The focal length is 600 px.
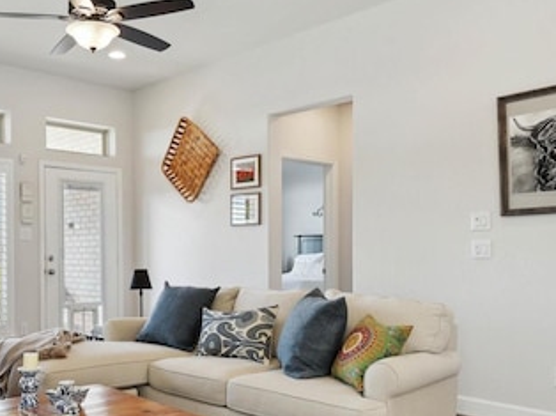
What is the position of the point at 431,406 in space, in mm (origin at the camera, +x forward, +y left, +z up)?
(2996, -735, -974)

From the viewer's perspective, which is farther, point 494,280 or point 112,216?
point 112,216

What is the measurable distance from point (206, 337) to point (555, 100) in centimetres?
253

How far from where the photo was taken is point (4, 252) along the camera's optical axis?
18.1 ft

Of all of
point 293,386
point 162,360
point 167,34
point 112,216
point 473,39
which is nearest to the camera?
point 293,386

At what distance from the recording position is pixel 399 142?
461cm

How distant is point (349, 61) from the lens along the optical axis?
4.95m

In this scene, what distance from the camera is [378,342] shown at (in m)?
2.94

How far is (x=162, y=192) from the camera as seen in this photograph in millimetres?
6413

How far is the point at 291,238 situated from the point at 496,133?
3.61 metres

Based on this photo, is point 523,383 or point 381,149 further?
point 381,149

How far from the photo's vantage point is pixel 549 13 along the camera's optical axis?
13.2 ft

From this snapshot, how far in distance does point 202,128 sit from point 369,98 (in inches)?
73.8

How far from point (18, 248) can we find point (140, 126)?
197 centimetres

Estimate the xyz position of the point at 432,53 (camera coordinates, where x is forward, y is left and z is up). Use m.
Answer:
(4.49, -1.04, 1.05)

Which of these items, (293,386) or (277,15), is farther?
(277,15)

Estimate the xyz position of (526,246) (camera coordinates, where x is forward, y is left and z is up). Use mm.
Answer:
(3996, -1521, -258)

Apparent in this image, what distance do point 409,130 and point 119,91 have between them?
11.6ft

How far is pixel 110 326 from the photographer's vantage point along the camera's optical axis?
4.17 metres

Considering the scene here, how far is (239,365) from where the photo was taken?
3.33 meters

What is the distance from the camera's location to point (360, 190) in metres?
4.79

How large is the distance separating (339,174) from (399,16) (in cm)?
225

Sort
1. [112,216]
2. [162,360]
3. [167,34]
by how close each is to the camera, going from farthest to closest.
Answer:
[112,216] → [167,34] → [162,360]
